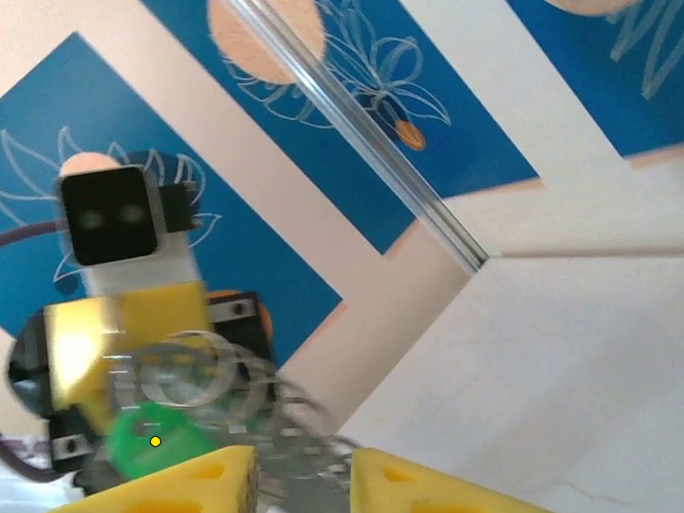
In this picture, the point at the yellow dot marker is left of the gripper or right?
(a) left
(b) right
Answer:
a
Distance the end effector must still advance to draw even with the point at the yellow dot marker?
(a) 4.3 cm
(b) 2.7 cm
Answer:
b
